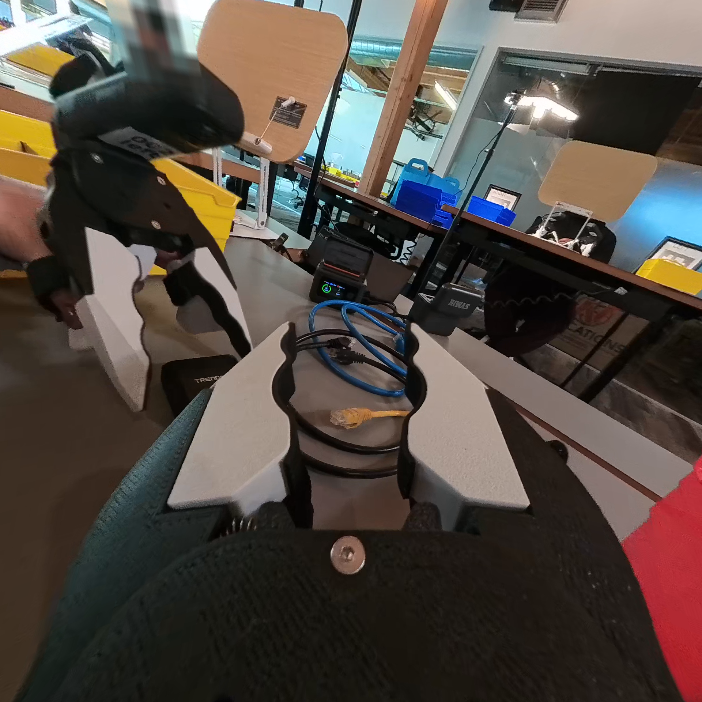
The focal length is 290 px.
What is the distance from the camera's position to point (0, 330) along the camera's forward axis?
0.207 m

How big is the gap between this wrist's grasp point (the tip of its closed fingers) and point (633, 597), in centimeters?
12.7

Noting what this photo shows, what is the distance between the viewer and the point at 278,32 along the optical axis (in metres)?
0.515

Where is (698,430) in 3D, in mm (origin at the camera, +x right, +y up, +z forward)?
(3070, -706, 2605)

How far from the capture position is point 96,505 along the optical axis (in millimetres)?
141

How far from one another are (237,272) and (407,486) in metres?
0.427

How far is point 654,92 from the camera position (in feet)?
3.158

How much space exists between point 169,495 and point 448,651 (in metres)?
0.058

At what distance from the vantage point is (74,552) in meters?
0.125

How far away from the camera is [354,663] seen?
3.9 centimetres

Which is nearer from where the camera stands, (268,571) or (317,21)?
(268,571)

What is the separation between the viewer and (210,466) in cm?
6.9

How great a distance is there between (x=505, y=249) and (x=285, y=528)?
168.9 centimetres

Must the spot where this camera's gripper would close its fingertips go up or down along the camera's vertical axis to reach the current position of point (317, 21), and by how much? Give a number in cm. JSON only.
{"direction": "up", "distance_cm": 53.1}

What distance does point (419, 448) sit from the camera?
7.3cm

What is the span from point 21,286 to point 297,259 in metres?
0.475

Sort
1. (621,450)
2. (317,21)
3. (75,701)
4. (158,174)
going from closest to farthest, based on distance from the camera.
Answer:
(75,701) → (158,174) → (621,450) → (317,21)

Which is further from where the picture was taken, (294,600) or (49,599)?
(49,599)

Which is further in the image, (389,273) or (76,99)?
(389,273)

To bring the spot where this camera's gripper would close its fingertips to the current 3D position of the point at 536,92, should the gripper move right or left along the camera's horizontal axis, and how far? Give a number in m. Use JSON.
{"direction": "right", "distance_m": 0.778}

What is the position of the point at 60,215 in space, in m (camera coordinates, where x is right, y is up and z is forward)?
(-0.148, 0.069, 0.150)

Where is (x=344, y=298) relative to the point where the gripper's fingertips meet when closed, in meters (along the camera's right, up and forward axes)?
(-0.009, 0.064, 0.276)

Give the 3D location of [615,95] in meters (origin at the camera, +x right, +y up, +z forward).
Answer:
(0.927, 0.896, 1.033)

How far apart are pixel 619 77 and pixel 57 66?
2116 millimetres

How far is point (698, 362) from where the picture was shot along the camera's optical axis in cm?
268.7

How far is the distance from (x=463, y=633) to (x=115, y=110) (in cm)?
24.8

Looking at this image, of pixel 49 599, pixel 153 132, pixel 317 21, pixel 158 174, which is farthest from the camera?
pixel 317 21
